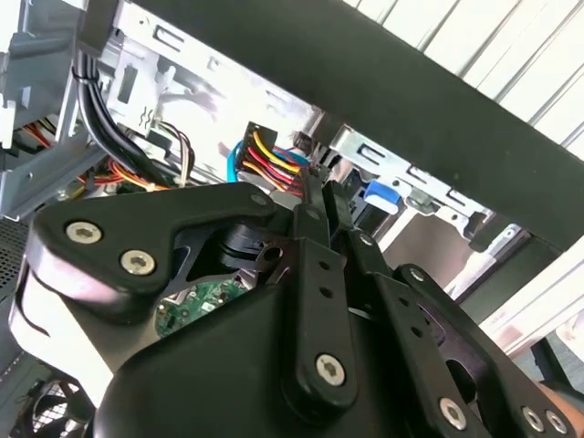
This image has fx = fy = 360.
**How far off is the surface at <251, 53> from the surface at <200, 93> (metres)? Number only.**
0.193

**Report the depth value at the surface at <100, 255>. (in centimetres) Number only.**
6.8

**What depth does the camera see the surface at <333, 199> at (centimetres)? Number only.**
15.0

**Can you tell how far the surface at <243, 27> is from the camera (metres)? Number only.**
0.129

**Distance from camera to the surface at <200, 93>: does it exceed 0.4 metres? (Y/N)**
N

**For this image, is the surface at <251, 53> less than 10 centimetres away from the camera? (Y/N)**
N

